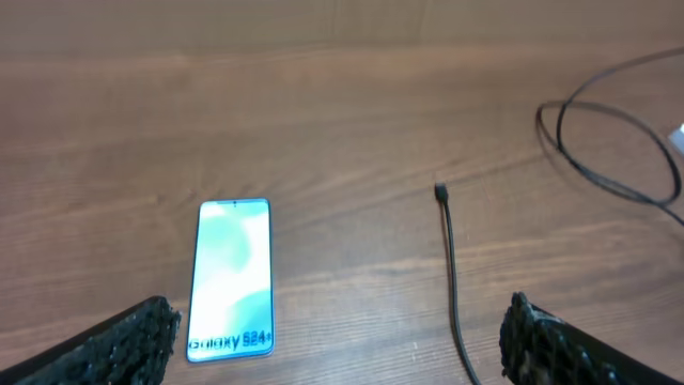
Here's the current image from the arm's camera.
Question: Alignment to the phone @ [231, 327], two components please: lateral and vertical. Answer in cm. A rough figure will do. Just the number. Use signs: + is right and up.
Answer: [-10, -17]

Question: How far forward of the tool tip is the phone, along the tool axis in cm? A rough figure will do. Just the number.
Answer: 15

